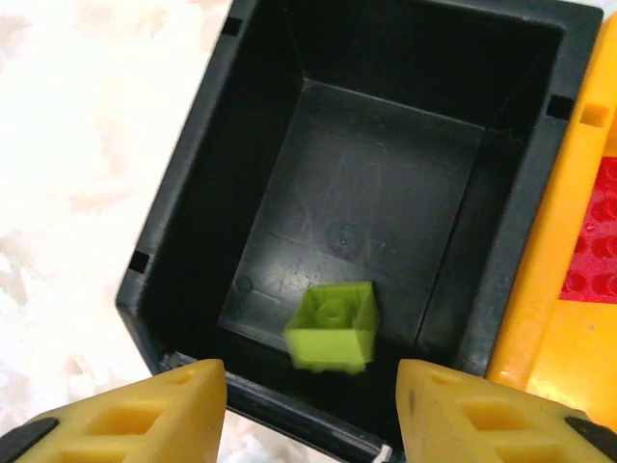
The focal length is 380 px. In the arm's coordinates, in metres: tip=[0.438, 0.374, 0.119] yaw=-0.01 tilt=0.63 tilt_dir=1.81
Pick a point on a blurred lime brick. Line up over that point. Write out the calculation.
Blurred lime brick: at (333, 326)
Spot straight below the gripper: (337, 345)
Offset right in the picture ~ -0.002 m
Offset up in the picture ~ 0.007 m
Picture right, in the arm's axes = (cos(yaw), sin(yaw)) = (cos(-0.01), sin(-0.01)) = (1.000, -0.010)
Picture up, in the arm's axes = (-sin(yaw), cos(yaw)) = (0.010, 1.000)
Move = offset right * picture right + offset up * picture up = -0.002 * (1.000, -0.010) + 0.007 * (0.010, 1.000) = (-0.002, 0.007) m
Target = tip + move = (0.438, 0.374) + (-0.002, 0.007) = (0.436, 0.381) m
Distance to move = sqrt((-0.002)**2 + 0.007**2) = 0.007 m
Lined up to begin with (within 0.02 m)? 0.007 < 0.02, so yes
